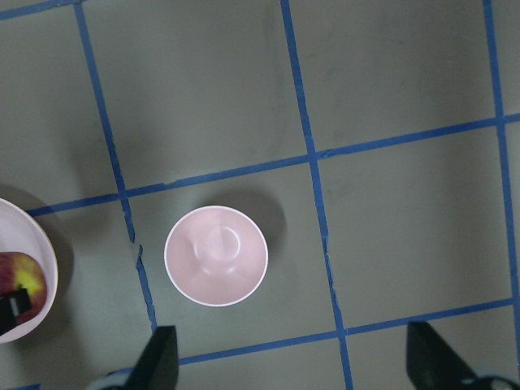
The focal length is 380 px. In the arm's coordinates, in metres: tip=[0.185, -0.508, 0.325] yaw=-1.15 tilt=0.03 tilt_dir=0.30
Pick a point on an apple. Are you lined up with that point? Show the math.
Apple: at (20, 271)
Going straight down, the gripper lands at: (272, 222)
Error right in the picture ≈ -0.264 m
Error up in the picture ≈ -0.031 m
Picture right, in the arm's axes = (cos(yaw), sin(yaw)) = (cos(-1.15), sin(-1.15)) = (0.408, -0.913)
Picture up, in the arm's axes = (-sin(yaw), cos(yaw)) = (0.913, 0.408)
Move = error right × picture right + error up × picture up = -0.264 × (0.408, -0.913) + (-0.031) × (0.913, 0.408) = (-0.136, 0.228) m
New position = tip + move = (0.185, -0.508) + (-0.136, 0.228) = (0.049, -0.280) m
Length of the move = √((-0.136)² + 0.228²) = 0.265 m
Lined up (within 0.02 m)? 0.265 ≥ 0.02, so no
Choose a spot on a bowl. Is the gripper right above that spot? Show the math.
Bowl: at (215, 248)
Going straight down, the gripper lands at: (272, 222)
Error right in the picture ≈ -0.073 m
Error up in the picture ≈ -0.031 m
Picture right, in the arm's axes = (cos(yaw), sin(yaw)) = (cos(-1.15), sin(-1.15)) = (0.408, -0.913)
Picture up, in the arm's axes = (-sin(yaw), cos(yaw)) = (0.913, 0.408)
Move = error right × picture right + error up × picture up = -0.073 × (0.408, -0.913) + (-0.031) × (0.913, 0.408) = (-0.058, 0.054) m
New position = tip + move = (0.185, -0.508) + (-0.058, 0.054) = (0.127, -0.454) m
Length of the move = √((-0.058)² + 0.054²) = 0.079 m
Lined up (within 0.02 m)? 0.079 ≥ 0.02, so no
